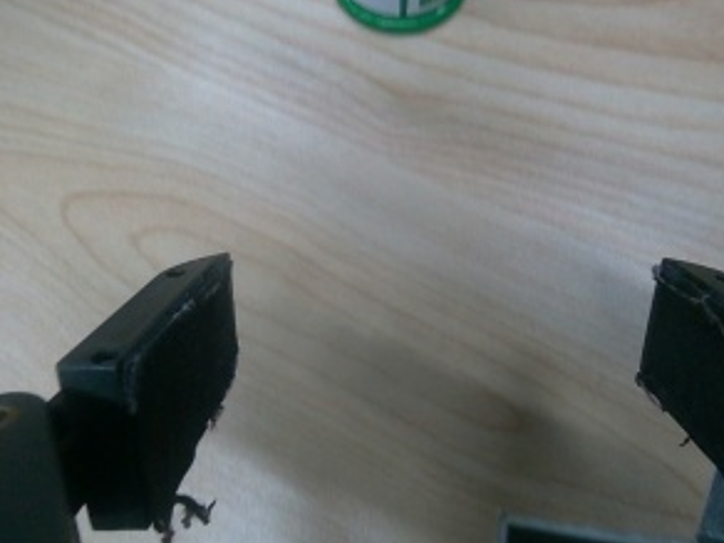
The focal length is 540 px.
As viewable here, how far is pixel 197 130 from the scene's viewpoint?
0.469 feet

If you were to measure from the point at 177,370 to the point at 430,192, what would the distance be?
0.265 feet

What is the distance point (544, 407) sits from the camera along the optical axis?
12.2 centimetres

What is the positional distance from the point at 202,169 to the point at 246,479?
3.01 inches

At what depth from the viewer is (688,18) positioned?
0.471ft

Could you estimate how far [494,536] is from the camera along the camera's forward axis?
11.6cm

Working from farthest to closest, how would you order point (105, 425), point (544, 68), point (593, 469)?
point (544, 68)
point (593, 469)
point (105, 425)

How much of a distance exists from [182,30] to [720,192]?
14.9cm

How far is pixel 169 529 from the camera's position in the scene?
11.8cm

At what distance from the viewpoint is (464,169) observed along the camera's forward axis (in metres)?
0.14

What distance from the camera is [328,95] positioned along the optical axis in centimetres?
14.3

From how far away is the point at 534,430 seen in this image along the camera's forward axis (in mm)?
121

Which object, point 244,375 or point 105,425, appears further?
point 244,375

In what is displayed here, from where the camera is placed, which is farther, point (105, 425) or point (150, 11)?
point (150, 11)

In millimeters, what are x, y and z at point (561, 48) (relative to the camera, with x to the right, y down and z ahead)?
(54, -61, 143)

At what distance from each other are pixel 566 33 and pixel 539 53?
0.01m

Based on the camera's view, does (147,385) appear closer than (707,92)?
Yes

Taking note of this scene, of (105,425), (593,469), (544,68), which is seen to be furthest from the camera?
(544,68)

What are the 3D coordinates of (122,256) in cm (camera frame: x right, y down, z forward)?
(-5.9, -0.4, 13.6)

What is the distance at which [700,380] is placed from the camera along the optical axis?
8.0 cm

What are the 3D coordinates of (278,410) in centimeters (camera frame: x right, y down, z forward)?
(-1.9, 3.2, 12.5)

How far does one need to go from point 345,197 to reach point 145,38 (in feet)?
0.24

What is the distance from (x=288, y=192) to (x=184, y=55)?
5.0 centimetres
